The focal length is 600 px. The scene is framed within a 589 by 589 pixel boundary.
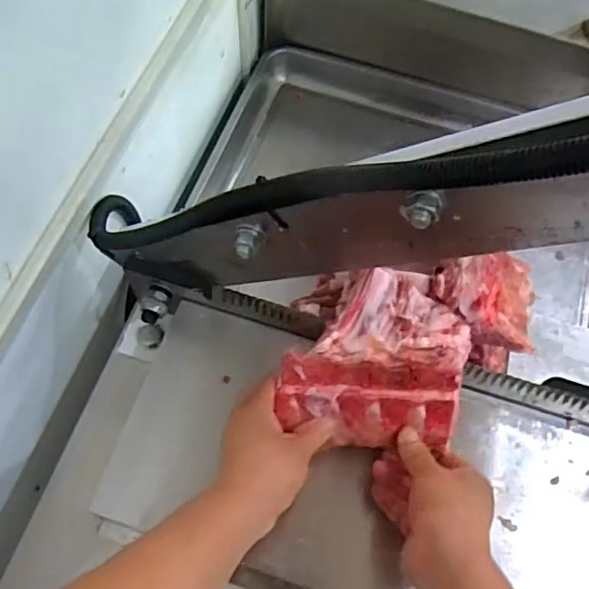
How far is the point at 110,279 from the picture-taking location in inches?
28.44

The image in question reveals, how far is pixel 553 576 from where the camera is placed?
50.8cm

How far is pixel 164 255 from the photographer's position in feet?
1.819

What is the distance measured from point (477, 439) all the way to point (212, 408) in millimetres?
245

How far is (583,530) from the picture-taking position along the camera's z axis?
0.512 m

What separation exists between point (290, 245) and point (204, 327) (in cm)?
16.6

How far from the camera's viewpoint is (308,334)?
0.575 meters

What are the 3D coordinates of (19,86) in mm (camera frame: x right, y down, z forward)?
(-206, -155, 451)

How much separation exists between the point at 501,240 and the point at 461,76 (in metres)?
0.644

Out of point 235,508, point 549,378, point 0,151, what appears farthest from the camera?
point 549,378

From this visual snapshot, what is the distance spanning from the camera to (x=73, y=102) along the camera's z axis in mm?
518

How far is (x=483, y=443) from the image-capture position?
0.552m

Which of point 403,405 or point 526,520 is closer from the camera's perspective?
point 403,405

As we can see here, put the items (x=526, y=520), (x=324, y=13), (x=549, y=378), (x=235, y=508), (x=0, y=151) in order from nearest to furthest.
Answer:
(x=235, y=508) < (x=0, y=151) < (x=526, y=520) < (x=549, y=378) < (x=324, y=13)

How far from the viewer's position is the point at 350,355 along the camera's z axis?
0.478 metres

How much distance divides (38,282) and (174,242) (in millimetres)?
127

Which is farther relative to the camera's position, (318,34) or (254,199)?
(318,34)

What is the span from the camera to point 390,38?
935 millimetres

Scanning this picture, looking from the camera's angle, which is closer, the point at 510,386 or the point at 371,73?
the point at 510,386

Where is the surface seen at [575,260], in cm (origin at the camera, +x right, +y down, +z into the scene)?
(40.4, -4.8, 86.4)

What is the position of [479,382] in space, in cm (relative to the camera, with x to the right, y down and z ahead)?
(17.0, 8.1, 55.2)

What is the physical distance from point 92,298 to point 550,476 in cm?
51.4

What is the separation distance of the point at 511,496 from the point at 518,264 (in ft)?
0.749
